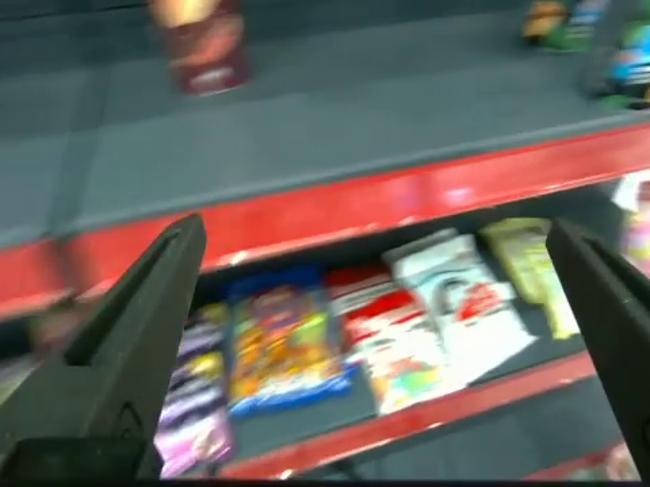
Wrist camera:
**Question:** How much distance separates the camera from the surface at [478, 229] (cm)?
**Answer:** 85.2 centimeters

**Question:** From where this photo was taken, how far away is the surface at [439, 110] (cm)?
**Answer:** 38.4 centimeters

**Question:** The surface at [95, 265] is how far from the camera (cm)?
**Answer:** 29.7 centimeters

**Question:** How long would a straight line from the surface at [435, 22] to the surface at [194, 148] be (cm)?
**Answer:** 36.6 centimeters

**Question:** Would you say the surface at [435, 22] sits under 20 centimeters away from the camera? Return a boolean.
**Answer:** false

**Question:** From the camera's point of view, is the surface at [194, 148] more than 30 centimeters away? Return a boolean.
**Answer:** true

